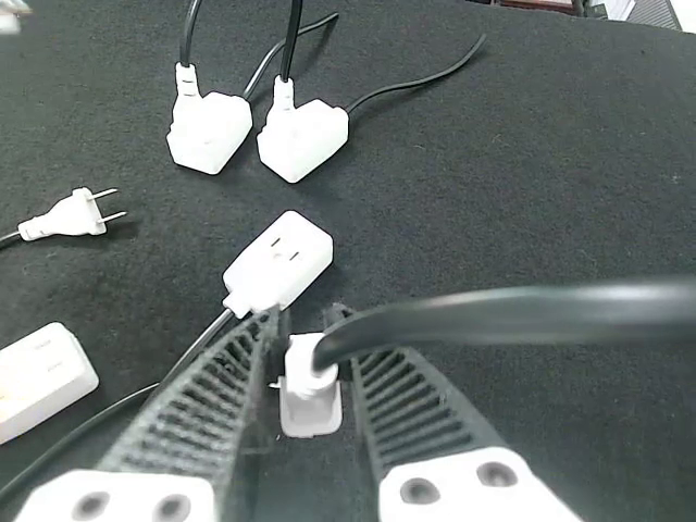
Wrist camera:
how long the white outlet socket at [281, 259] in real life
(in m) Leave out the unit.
0.055

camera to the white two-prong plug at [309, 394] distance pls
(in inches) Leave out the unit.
4.4

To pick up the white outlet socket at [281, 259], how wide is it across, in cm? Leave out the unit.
3.3

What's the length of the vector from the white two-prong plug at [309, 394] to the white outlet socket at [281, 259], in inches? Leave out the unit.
4.7

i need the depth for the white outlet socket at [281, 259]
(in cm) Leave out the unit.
22.4

